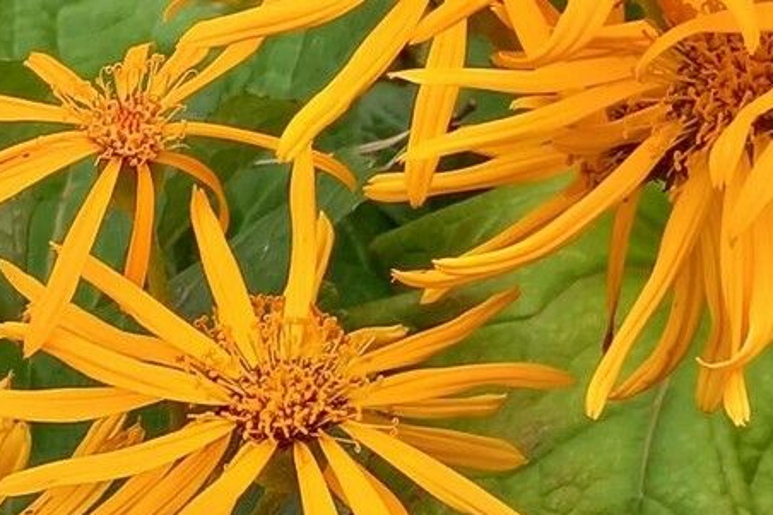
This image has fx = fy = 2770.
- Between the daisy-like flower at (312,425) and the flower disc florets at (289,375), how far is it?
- 0.8 cm
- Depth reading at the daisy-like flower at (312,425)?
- 37.4 cm
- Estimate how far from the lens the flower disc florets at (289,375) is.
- 37.6 cm
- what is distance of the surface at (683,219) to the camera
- 36.1 cm
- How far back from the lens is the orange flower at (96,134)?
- 40.2 cm
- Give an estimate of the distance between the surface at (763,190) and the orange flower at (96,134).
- 10.8 cm
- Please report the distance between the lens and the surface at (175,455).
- 36.9 cm
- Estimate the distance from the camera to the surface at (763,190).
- 33.7 cm
